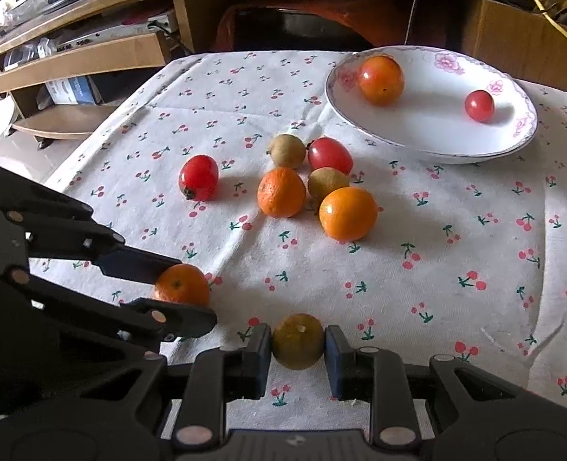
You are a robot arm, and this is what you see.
**Question:** how far past the spot at x=450, y=118 is the spot at x=193, y=25, depth-wise
I need it in mm. Format: JSON
**Answer:** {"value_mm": 192}

**Question:** how far past the spot at x=552, y=371 is the spot at x=203, y=153, depth-wise
I need it in mm. Format: JSON
**Answer:** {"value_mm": 159}

**Question:** how far past the spot at x=326, y=200 is the spot at x=46, y=147, depth-wise
I need it in mm. Format: JSON
**Answer:** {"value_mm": 744}

**Question:** The spot at x=444, y=194 — depth, in mm? Format: JSON
**Answer:** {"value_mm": 226}

**Question:** Give me the direct distance from the spot at x=193, y=25 to the spot at x=46, y=147. I need it in mm. Format: JSON
**Answer:** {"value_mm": 827}

**Question:** Tell me the distance between the spot at x=444, y=194 and the spot at x=203, y=153. I need it in mm. Format: JSON
**Answer:** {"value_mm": 202}

